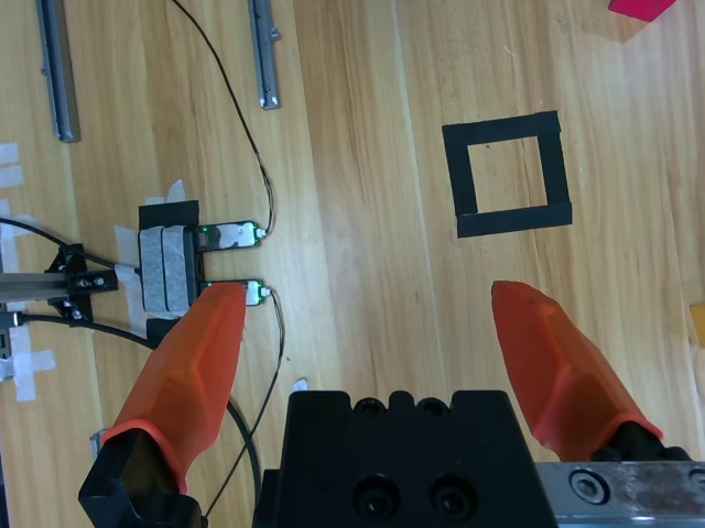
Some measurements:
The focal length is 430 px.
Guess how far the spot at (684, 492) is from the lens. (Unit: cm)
7.2 cm

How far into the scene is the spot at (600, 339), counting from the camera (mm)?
380 mm

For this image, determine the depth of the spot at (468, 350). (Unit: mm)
384 mm

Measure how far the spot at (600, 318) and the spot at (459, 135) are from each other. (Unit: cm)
20.5 cm

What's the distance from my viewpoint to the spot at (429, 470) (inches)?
2.7 in

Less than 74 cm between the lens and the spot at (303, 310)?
yes

